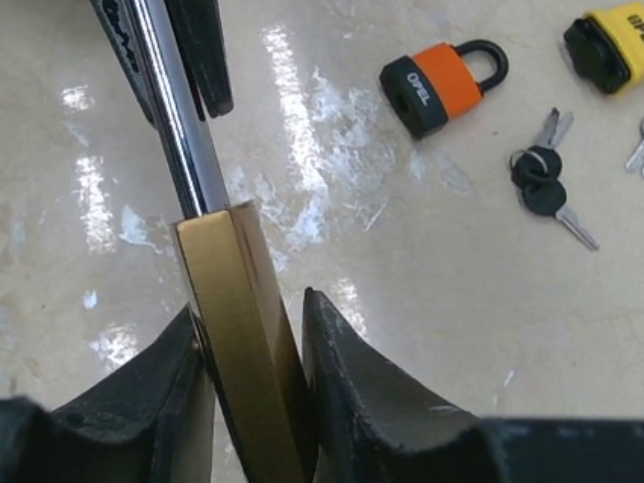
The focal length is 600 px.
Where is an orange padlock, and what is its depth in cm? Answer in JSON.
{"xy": [431, 87], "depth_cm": 33.1}
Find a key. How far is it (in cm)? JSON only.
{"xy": [546, 200], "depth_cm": 33.2}
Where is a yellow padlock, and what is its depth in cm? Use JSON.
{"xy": [620, 47], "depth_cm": 32.4}
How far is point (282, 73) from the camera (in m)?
0.36
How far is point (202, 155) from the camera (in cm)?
10.0
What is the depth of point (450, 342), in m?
0.33
